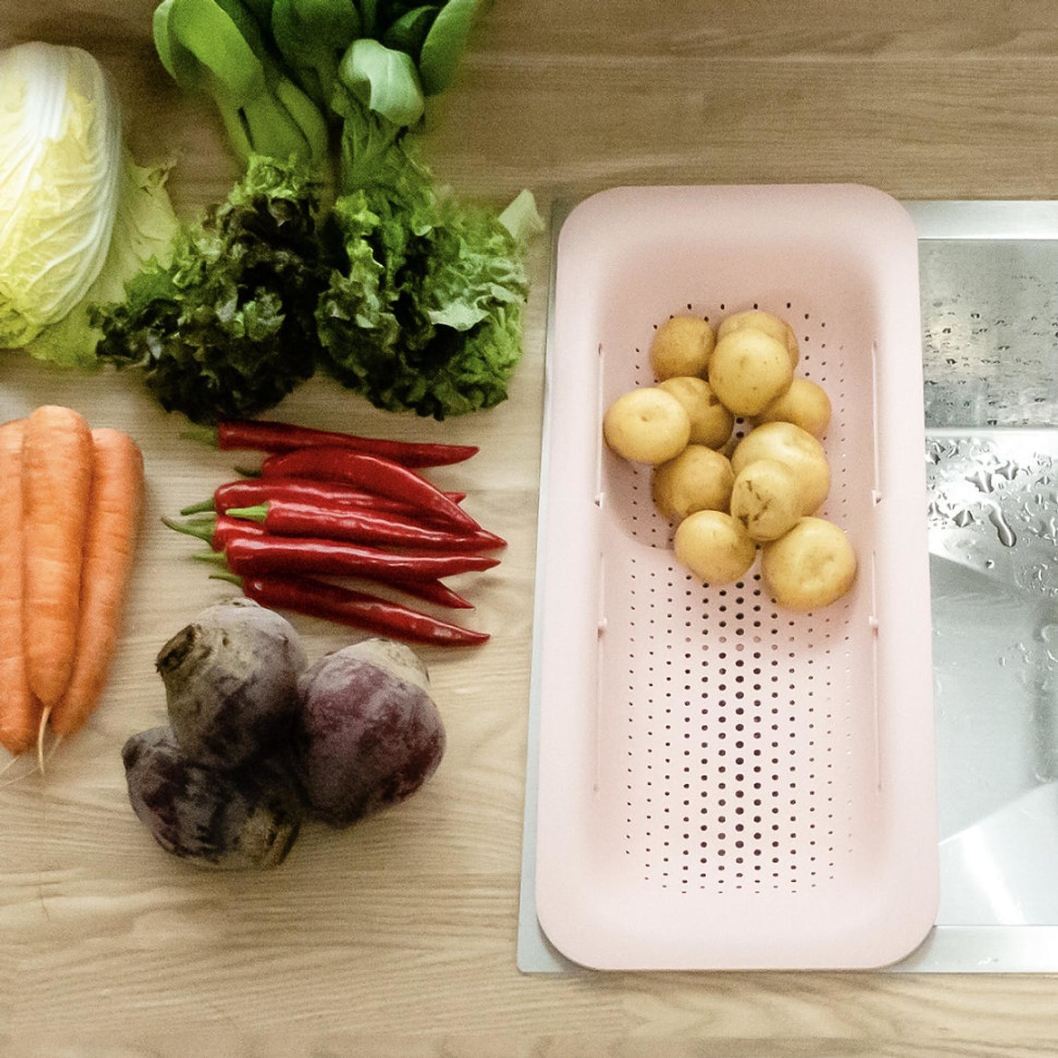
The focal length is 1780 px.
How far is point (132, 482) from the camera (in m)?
0.994
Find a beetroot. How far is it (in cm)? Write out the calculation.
Position in the image: (364, 733)
Edge pixels: (338, 824), (390, 644)
Size in the image = sqrt((390 - 338)^2 + (824 - 644)^2) = 187 px
True size ≈ 9.4 cm
Depth = focal length * true size / size in the image = 1780 * 9.4 / 187 = 89.5 cm
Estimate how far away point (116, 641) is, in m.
0.985
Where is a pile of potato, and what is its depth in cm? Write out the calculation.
Position in the image: (745, 467)
Edge pixels: (677, 316), (804, 611)
Size in the image = sqrt((804 - 677)^2 + (611 - 316)^2) = 321 px
True size ≈ 18.1 cm
Depth = focal length * true size / size in the image = 1780 * 18.1 / 321 = 100.4 cm
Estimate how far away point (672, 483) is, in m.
1.027
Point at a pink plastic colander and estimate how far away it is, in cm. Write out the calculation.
Position in the image: (727, 683)
Edge pixels: (732, 963), (737, 190)
Size in the image = sqrt((737 - 732)^2 + (963 - 190)^2) = 773 px
True size ≈ 43.5 cm
Depth = focal length * true size / size in the image = 1780 * 43.5 / 773 = 100.2 cm
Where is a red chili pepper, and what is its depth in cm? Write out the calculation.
Position in the image: (330, 438)
Edge pixels: (190, 432), (472, 455)
Size in the image = sqrt((472 - 190)^2 + (455 - 432)^2) = 283 px
True size ≈ 15.9 cm
Depth = focal length * true size / size in the image = 1780 * 15.9 / 283 = 100.0 cm
